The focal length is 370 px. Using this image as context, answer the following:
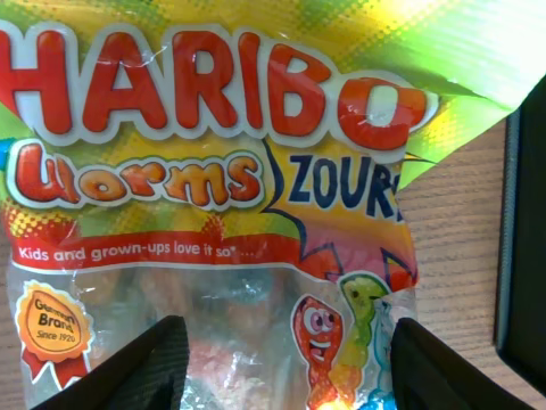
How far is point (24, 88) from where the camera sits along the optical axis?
0.081 meters

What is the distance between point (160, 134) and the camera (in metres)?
0.086

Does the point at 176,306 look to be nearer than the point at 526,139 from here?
Yes

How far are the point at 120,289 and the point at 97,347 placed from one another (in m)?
0.018

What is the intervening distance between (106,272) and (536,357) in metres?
0.136

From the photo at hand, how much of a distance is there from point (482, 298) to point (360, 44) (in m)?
0.105

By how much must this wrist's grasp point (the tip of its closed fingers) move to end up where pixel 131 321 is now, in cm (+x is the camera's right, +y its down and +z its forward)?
(-4.0, -0.3, 0.4)

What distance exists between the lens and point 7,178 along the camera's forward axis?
3.46 inches

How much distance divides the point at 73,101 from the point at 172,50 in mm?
24

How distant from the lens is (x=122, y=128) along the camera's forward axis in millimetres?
84

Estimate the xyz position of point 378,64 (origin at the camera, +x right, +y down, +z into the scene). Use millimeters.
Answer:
(24, -32, 82)

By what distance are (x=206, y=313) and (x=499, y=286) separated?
10.6 cm

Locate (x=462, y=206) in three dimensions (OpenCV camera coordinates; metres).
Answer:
(0.066, 0.001, 0.125)

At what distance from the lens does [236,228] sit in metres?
0.091

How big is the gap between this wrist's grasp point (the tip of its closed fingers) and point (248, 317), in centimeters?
1.0

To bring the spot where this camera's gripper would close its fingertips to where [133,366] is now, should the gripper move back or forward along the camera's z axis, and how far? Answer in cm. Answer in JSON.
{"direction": "back", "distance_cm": 2.7}

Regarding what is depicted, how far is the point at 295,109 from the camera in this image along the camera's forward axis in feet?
0.268

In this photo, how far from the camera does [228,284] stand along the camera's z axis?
0.094 m

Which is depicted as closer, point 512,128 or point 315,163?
point 315,163

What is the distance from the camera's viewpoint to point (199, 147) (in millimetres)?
87

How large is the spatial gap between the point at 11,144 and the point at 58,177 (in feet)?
0.042

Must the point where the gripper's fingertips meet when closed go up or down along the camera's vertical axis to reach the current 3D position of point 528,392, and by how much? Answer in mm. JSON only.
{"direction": "down", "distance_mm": 41}

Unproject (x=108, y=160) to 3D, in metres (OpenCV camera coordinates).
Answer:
(-0.038, -0.010, 0.086)

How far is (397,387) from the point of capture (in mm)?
88

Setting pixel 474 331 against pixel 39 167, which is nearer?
pixel 39 167
